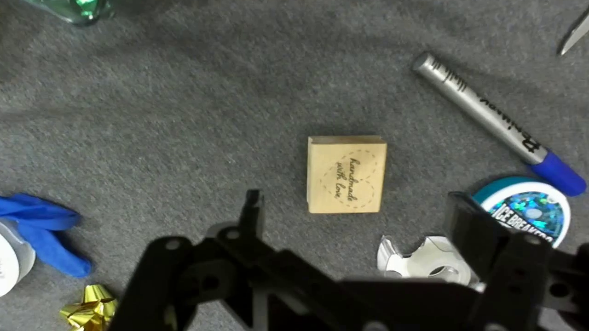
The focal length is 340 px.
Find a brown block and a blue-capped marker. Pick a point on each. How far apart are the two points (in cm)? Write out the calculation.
Brown block: pixel (348, 179), depth ≈ 22.9 cm
Blue-capped marker: pixel (500, 123), depth ≈ 23.0 cm
Offset in the image plane ≈ 11.1 cm
Depth offset = 23.0 - 22.9 = 0.1 cm
Total distance = √(offset in the image plane² + depth offset²) = √(11.1² + 0.1²) = 11.1 cm
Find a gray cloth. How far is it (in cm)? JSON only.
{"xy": [198, 124], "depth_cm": 23.7}
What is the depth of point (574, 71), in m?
0.232
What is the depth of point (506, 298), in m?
0.078
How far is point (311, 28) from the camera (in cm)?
21.5
